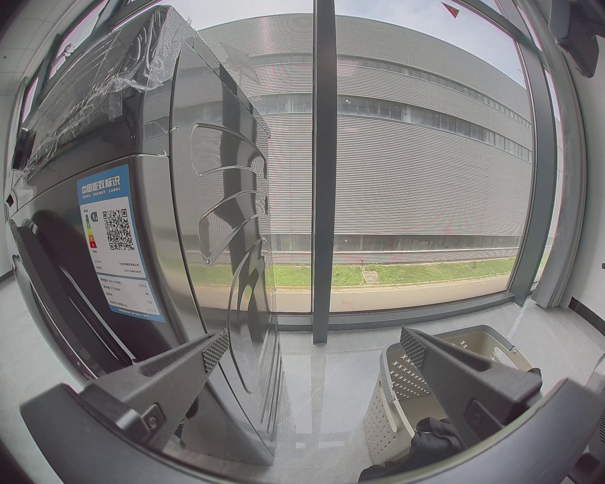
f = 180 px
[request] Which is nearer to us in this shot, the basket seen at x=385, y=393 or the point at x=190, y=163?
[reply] point at x=190, y=163
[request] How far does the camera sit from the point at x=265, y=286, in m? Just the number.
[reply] 0.407
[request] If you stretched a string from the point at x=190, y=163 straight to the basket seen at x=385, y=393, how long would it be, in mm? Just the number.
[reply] 459
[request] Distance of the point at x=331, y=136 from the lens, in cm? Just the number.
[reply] 52.9
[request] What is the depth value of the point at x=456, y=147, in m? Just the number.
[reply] 0.627
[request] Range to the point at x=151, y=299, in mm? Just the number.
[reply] 103
